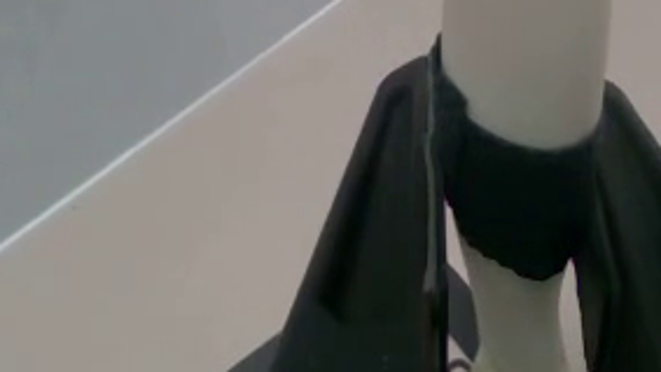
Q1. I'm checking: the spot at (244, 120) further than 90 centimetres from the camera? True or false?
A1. False

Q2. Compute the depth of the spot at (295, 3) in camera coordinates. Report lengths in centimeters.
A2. In camera coordinates, the spot at (295, 3) has a depth of 64.4 centimetres.

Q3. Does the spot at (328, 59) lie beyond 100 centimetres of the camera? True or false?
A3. False

